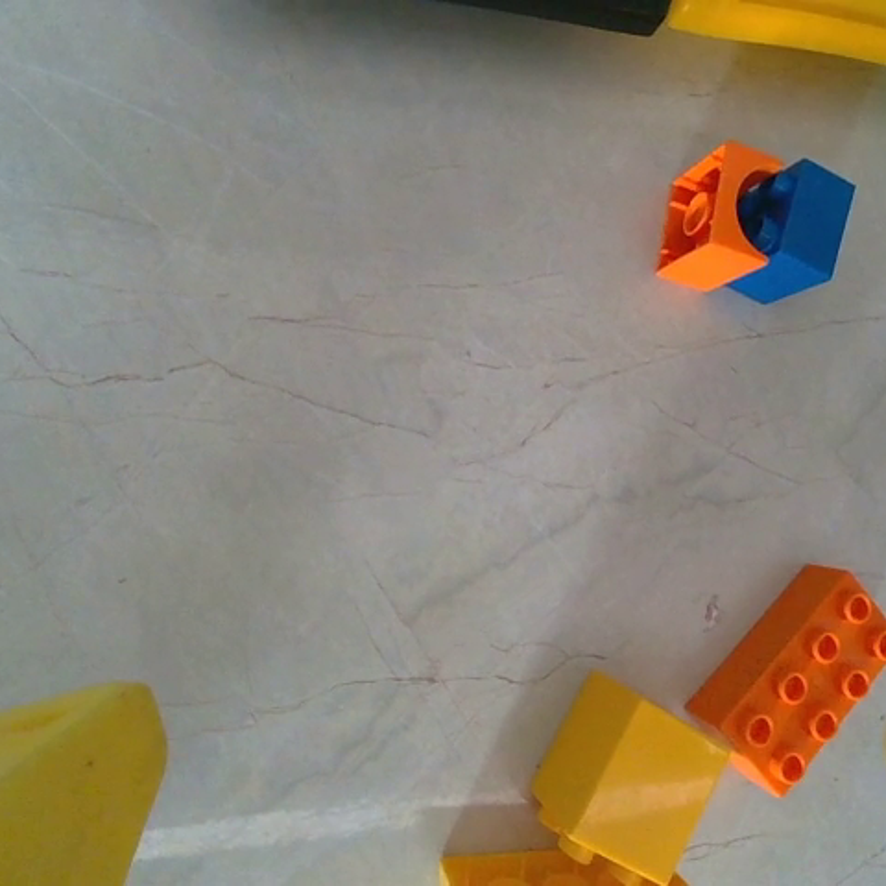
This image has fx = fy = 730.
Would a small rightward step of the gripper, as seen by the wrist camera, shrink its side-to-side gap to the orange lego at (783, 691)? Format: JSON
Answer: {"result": "yes"}
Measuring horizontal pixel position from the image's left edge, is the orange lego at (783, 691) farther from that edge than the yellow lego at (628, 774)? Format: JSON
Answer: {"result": "yes"}
